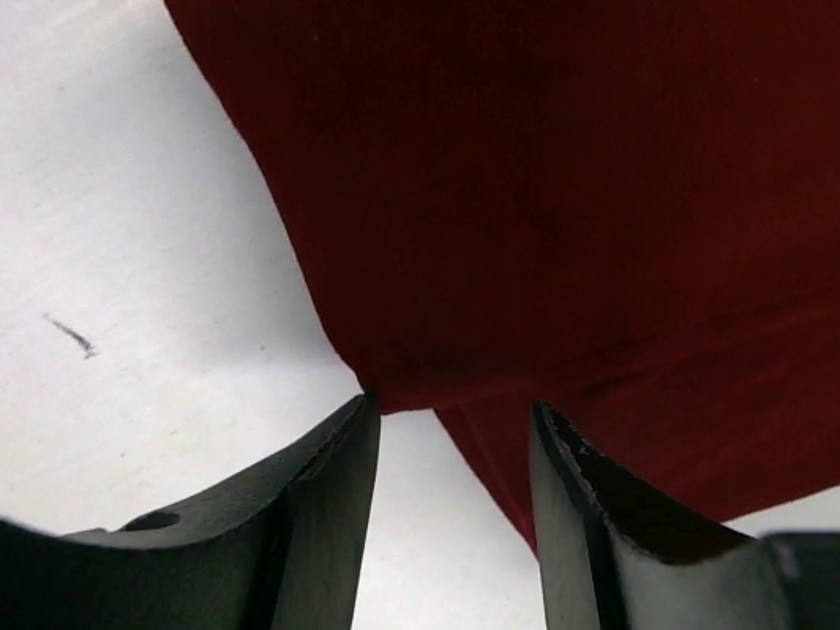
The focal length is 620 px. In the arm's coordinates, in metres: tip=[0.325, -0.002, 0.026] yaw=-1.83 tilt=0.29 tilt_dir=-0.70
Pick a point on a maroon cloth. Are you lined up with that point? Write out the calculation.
Maroon cloth: at (663, 196)
Going straight down, the gripper lands at: (449, 384)
Gap right in the picture ~ 0.048 m
Gap up in the picture ~ 0.048 m
Picture right, in the arm's axes = (cos(yaw), sin(yaw)) = (cos(-1.83), sin(-1.83)) = (-0.256, -0.967)
Picture up, in the arm's axes = (-sin(yaw), cos(yaw)) = (0.967, -0.256)
Move = gap right * picture right + gap up * picture up = 0.048 * (-0.256, -0.967) + 0.048 * (0.967, -0.256) = (0.034, -0.059) m
Target = tip + move = (0.325, -0.002) + (0.034, -0.059) = (0.359, -0.061) m
Distance to move = sqrt(0.034**2 + (-0.059)**2) = 0.068 m
Lined up (within 0.02 m)? 0.068 >= 0.02, so no
